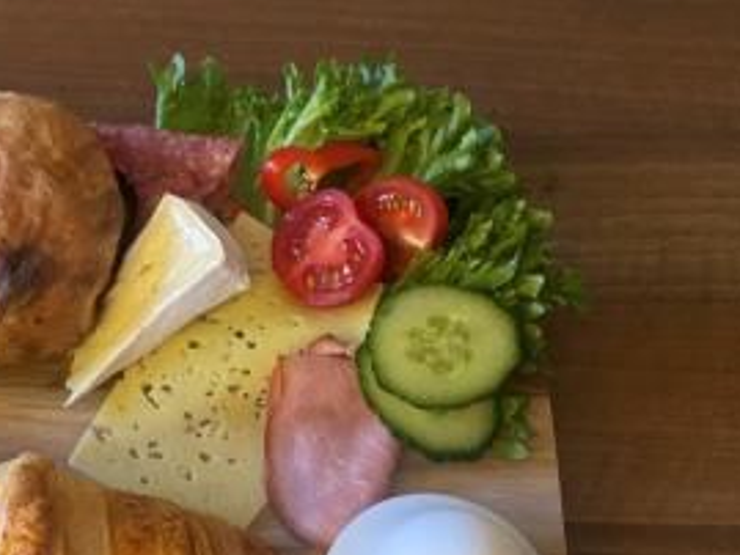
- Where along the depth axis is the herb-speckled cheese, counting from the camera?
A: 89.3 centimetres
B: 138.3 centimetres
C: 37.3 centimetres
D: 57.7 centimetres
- D
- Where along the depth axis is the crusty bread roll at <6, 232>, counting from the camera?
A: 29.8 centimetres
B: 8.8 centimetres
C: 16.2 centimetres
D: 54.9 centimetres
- D
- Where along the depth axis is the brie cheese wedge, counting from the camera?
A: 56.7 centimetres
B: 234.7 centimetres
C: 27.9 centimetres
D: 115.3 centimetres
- A
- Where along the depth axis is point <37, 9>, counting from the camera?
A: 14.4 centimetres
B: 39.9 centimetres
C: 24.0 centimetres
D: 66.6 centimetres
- D
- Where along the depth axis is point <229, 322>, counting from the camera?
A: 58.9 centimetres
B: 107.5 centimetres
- A
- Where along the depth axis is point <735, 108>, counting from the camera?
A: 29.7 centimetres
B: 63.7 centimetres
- B
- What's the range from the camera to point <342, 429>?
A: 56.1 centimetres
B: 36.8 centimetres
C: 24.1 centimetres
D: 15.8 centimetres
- A
